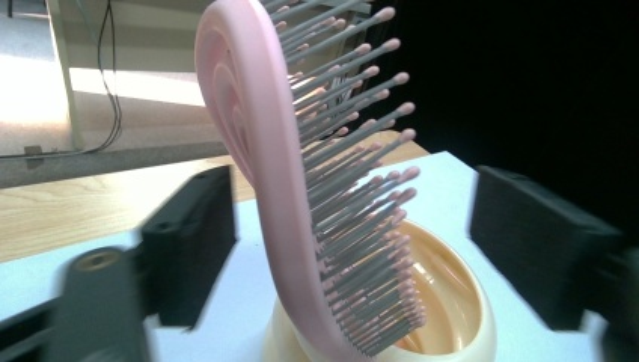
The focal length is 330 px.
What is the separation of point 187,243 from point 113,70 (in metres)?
1.407

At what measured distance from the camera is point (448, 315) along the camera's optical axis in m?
0.159

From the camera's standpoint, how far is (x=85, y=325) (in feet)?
0.151

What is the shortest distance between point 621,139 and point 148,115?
5.907 feet

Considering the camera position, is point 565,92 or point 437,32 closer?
point 565,92

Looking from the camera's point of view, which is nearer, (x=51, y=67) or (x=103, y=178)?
(x=103, y=178)

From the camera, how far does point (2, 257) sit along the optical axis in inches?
8.88

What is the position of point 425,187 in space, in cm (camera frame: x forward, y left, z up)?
(41.6, -13.5, -0.8)

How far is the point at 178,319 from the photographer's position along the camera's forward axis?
0.217 ft

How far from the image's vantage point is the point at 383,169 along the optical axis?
42.5 centimetres

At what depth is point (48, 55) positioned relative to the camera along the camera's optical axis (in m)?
1.899

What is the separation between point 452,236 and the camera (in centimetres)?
35.2

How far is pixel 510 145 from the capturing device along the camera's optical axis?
3.387ft

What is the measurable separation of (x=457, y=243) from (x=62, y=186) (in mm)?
385

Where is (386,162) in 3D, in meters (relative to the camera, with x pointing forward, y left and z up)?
(0.457, -0.094, 0.027)

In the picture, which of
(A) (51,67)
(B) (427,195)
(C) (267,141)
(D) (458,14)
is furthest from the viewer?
(A) (51,67)

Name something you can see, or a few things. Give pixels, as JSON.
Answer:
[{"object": "pink hairbrush", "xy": [302, 189]}]

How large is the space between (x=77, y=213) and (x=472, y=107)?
112.8cm
